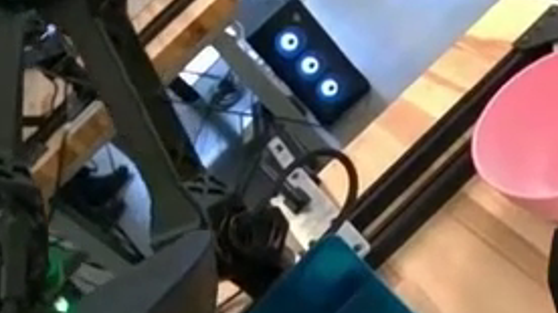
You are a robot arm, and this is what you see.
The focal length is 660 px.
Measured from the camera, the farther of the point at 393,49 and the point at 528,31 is the point at 393,49.
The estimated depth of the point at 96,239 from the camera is 1680 mm.
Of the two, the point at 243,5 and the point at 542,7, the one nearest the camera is the point at 542,7.
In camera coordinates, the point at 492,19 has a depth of 743 mm.
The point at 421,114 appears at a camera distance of 710 mm.
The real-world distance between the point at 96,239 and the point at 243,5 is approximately 1217 mm.
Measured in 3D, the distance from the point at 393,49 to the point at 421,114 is 1908 mm.
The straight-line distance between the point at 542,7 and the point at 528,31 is 71 mm.
